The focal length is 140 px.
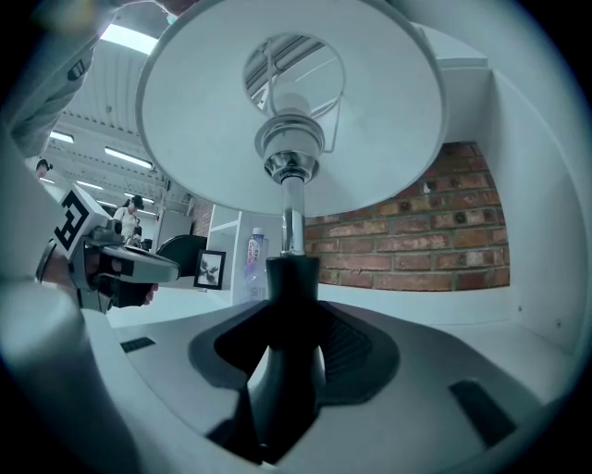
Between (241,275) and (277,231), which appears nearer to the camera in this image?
(241,275)

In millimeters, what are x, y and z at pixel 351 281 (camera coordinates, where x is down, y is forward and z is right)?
(159, 445, 184)

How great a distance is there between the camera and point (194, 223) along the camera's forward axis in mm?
2129

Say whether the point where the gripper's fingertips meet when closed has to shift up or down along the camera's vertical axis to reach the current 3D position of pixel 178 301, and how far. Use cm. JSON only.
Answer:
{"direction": "down", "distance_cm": 15.2}

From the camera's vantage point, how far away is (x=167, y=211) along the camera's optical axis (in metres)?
1.76

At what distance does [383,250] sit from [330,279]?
0.685ft

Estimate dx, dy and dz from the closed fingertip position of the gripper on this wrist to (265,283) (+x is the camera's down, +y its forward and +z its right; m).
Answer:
(0.077, 0.250, -0.078)

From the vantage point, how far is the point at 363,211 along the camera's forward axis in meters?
0.46

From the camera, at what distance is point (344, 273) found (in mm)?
466

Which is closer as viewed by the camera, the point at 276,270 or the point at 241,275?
the point at 276,270

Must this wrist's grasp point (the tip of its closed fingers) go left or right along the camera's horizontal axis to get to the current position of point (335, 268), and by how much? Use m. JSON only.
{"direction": "right", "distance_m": 0.146}

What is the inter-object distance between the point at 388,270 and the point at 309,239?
0.32 metres

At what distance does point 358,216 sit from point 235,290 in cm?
45.8

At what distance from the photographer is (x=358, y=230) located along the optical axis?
0.46 meters

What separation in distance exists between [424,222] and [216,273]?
0.73m

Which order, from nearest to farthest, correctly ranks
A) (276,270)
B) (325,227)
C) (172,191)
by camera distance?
(276,270) < (325,227) < (172,191)

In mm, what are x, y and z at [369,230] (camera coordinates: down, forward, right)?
(-16, 440, 244)

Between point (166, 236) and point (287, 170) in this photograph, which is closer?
point (287, 170)

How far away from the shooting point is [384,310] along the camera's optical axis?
30.7 cm

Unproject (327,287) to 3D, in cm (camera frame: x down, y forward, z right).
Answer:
(16.7, 42.3, 9.8)

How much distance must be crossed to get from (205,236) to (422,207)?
6.273ft

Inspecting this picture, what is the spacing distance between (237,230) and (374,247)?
1.391ft

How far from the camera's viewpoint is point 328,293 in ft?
1.36

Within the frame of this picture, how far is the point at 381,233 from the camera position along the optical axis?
41.3 centimetres

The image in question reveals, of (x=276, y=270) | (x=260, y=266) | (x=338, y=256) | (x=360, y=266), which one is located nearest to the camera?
(x=276, y=270)

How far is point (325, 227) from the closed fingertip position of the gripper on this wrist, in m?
0.47

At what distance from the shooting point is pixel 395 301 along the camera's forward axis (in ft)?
0.97
